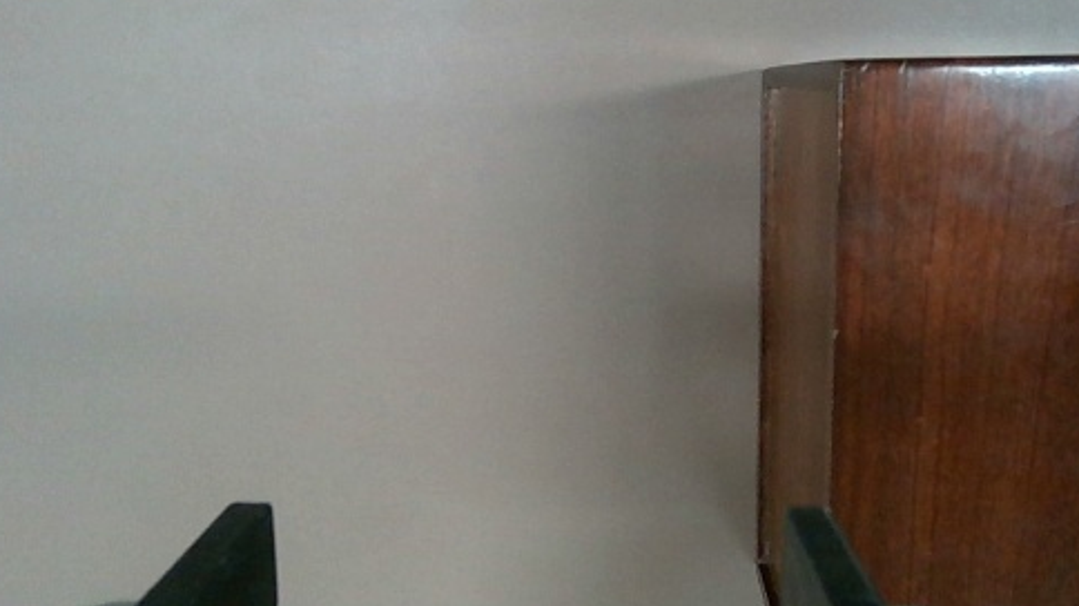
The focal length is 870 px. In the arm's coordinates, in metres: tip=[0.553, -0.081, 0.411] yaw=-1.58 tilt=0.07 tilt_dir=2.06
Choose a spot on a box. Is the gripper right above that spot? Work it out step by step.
Box: pixel (1044, 373)
Where the gripper would land: (605, 243)
Offset right in the picture ≈ 0.192 m
Offset up in the picture ≈ -0.027 m
Picture right, in the arm's axes = (cos(yaw), sin(yaw)) = (cos(-1.58), sin(-1.58)) = (-0.009, -1.000)
Picture up, in the arm's axes = (-sin(yaw), cos(yaw)) = (1.000, -0.009)
Move = offset right × picture right + offset up × picture up = 0.192 × (-0.009, -1.000) + (-0.027) × (1.000, -0.009) = (-0.029, -0.192) m
Goal = tip + move = (0.553, -0.081) + (-0.029, -0.192) = (0.524, -0.273) m
Length of the move = √((-0.029)² + (-0.192)²) = 0.194 m
Lined up (within 0.02 m)? 0.194 ≥ 0.02, so no
